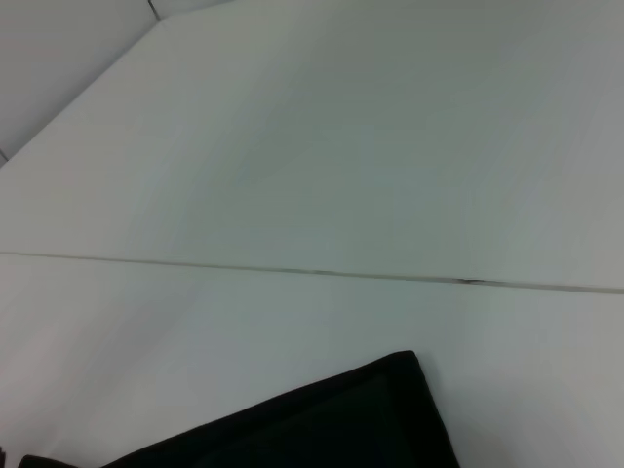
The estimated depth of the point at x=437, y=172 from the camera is 49 centimeters.
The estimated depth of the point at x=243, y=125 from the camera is 67 centimeters.
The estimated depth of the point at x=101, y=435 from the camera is 40 centimeters.
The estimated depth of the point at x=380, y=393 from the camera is 34 centimeters.
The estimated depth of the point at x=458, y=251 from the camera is 41 centimeters.
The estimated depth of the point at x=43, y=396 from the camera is 45 centimeters.
